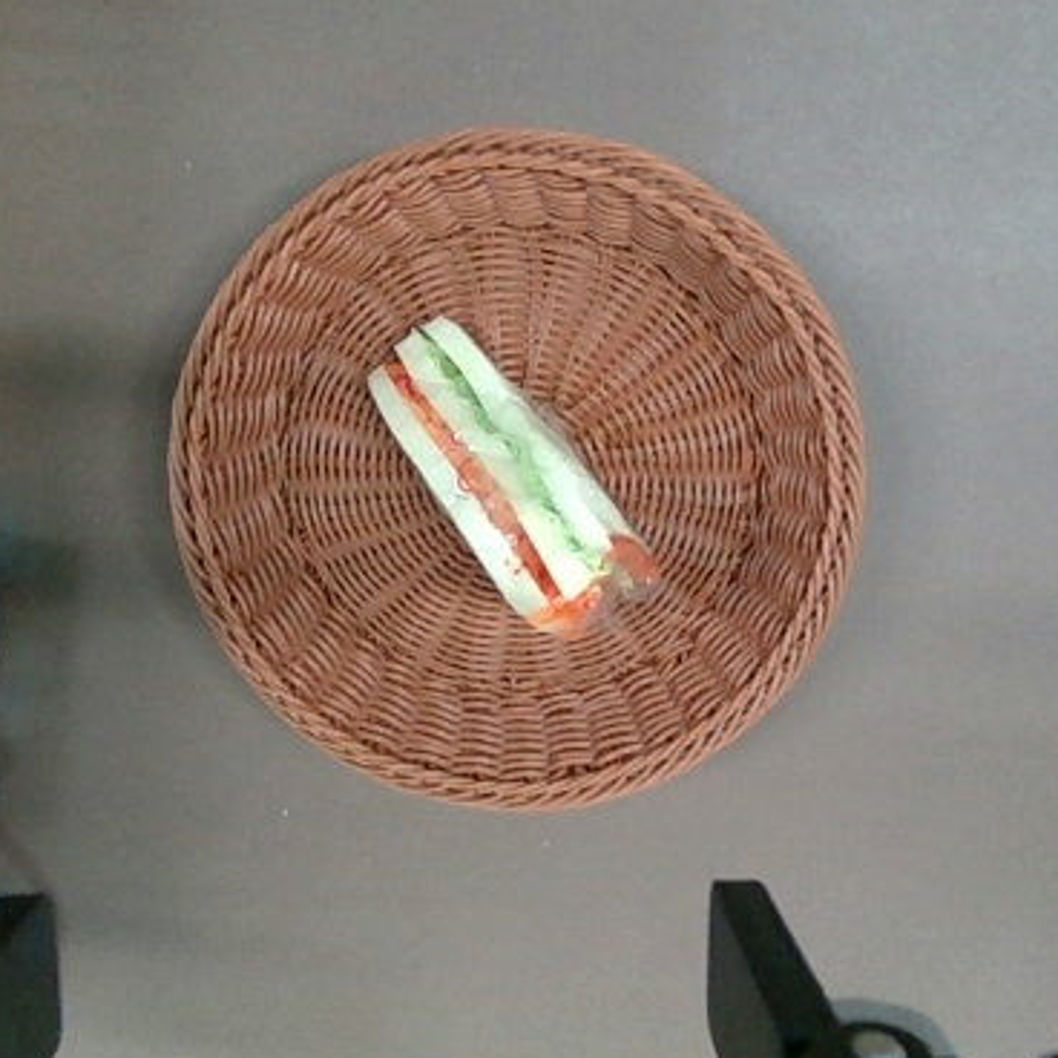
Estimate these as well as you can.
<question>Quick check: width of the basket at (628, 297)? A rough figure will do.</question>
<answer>29 cm</answer>
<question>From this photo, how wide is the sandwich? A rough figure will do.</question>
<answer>5 cm</answer>
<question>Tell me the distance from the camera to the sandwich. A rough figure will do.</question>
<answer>42 cm</answer>
